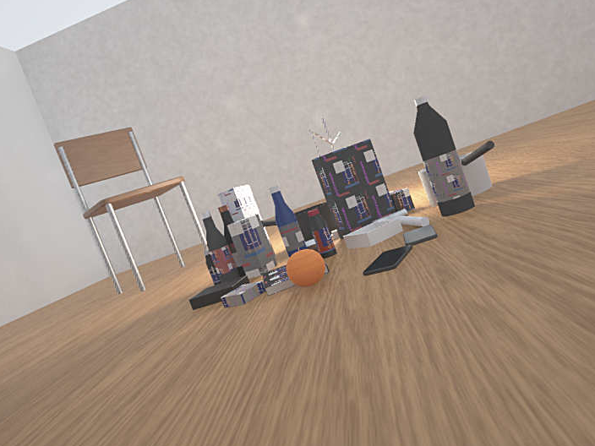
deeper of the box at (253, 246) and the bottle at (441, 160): the box
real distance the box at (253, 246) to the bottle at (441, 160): 0.6m
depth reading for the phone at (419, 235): 1.1m
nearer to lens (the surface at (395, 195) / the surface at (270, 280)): the surface at (270, 280)
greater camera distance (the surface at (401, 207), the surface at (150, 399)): the surface at (401, 207)
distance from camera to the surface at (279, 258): 1.6m
